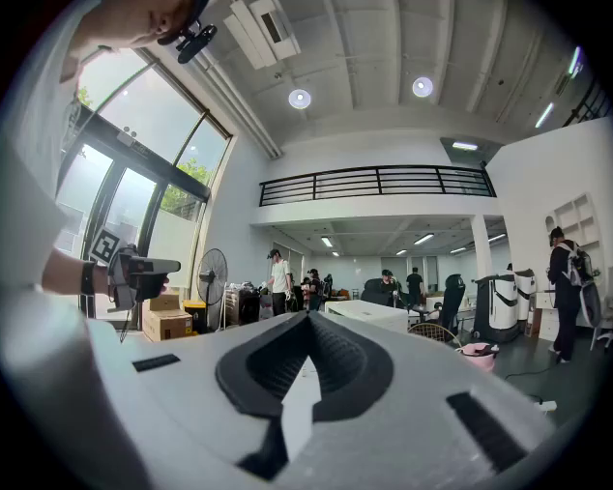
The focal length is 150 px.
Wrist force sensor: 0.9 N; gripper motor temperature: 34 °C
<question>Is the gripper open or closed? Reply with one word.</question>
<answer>Closed</answer>
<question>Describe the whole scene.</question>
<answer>This is a wide fisheye view of a tall, white-walled room with large windows on the left and an upper level with a black railing. A person close to the camera on the left has a handheld device at their wrist, and several other people stand or work further back. There are also a standing fan, cardboard boxes and some large white and black cases around the room.</answer>
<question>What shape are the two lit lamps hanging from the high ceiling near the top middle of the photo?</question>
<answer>Round</answer>
<question>How much more distant from the viewpoint is the spot at x=329, y=264 than the spot at x=223, y=252, in cm? Answer in a sentence.</question>
<answer>Compared with the spot at x=223, y=252, the spot at x=329, y=264 is farther from the lens by 439 cm.</answer>
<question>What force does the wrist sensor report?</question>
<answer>0.9 N</answer>
